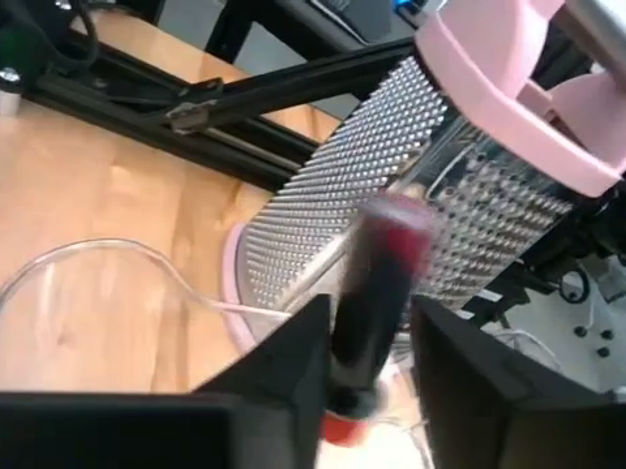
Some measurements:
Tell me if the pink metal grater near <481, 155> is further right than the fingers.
yes

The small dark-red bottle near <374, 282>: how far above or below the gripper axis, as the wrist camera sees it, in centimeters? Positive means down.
-1.4

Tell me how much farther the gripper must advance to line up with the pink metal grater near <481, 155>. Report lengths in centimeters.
8.2

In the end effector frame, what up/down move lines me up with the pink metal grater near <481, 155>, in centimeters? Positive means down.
-2.8

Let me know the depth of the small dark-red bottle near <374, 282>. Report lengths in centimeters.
9.5

